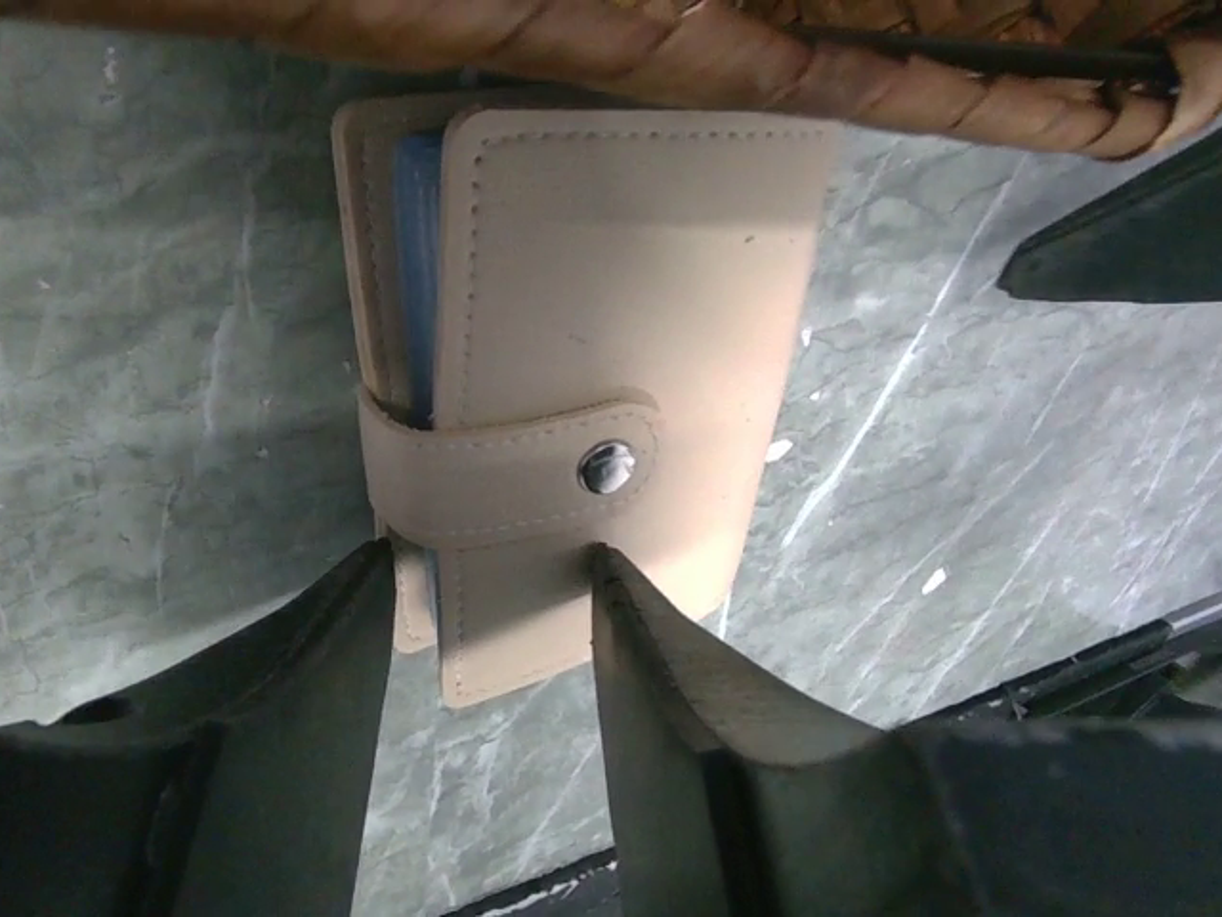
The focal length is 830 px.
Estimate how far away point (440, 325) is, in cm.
11.0
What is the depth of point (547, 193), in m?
0.104
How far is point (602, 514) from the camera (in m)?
0.139
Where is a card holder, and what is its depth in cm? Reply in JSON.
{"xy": [627, 218], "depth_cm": 11.1}
